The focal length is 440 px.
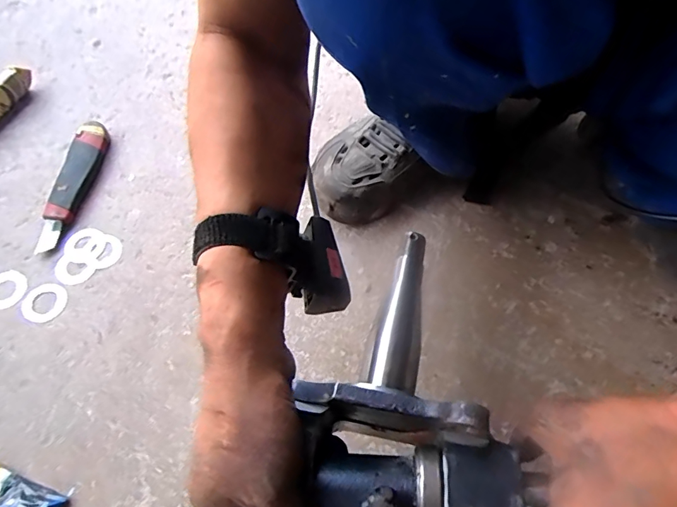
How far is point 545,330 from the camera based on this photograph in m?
0.450

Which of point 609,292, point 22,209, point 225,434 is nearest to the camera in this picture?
point 225,434

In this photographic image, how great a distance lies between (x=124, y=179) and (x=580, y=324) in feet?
1.761

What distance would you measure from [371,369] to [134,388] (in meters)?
0.255

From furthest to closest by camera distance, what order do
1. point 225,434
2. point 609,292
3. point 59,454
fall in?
point 609,292
point 59,454
point 225,434

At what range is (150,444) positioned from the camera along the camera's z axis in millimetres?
411

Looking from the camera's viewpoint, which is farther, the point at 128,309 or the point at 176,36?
the point at 176,36

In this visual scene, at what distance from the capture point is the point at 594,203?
515 mm

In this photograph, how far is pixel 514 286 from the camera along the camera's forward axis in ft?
1.547

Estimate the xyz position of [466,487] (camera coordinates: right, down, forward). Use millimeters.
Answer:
(73, 132, 248)

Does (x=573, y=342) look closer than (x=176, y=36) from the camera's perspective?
Yes

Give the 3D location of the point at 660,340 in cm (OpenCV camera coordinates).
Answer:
(33.0, 9.0, 44.0)

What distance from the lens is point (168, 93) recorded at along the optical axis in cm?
60.1

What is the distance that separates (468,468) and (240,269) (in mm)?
176

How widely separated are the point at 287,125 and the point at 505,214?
305mm

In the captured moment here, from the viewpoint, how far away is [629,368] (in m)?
0.431

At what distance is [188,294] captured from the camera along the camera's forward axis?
18.74 inches

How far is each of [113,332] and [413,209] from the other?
34.4 cm

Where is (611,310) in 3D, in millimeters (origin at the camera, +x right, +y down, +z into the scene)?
(289, 60, 456)

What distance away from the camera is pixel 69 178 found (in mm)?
521

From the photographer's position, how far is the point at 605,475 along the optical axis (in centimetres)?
22.3

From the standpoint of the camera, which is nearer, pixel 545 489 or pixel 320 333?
pixel 545 489

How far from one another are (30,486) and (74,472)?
0.105ft
